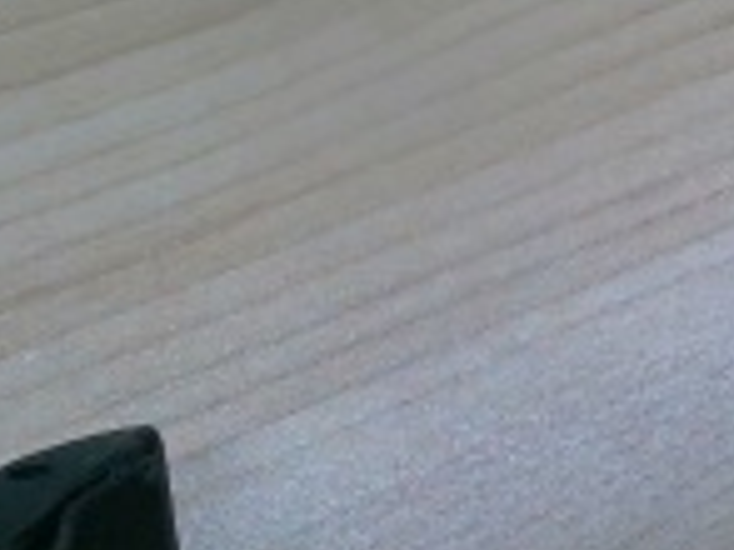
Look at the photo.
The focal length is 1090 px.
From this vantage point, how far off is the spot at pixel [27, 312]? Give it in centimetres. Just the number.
12.4
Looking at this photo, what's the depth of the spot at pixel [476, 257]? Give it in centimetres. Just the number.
11.8
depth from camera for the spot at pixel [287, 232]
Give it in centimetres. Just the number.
12.4
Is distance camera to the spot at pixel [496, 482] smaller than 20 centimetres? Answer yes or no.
Yes.
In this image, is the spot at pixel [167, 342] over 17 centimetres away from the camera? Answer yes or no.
No.
